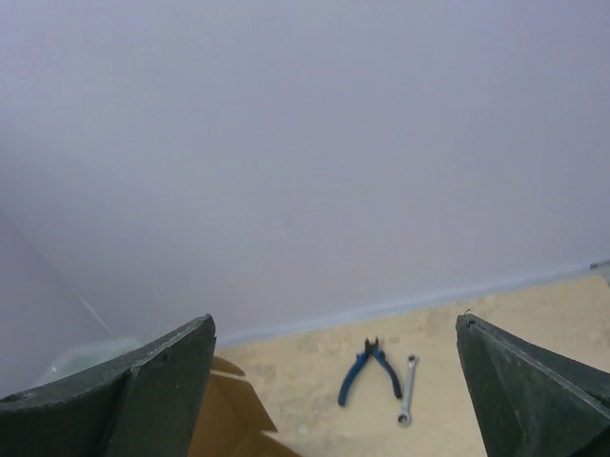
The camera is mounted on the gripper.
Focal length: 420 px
Compare pixel column 289, row 283 with pixel column 328, row 187: which one is closer to the camera?
A. pixel column 289, row 283 B. pixel column 328, row 187

B

Depth to pixel column 532, row 62, please.
A. 58.7 centimetres B. 88.3 centimetres

A

Is pixel column 555, row 128 less than 200 centimetres away from where the picture was taken?
A. No B. Yes

B

I'd like the distance from the camera to pixel column 263, row 158.
A. 138.9 centimetres B. 75.8 centimetres

B

What's the depth to pixel column 148, row 27?
A. 67.0 centimetres B. 127.8 centimetres C. 35.2 centimetres D. 243.5 centimetres

A

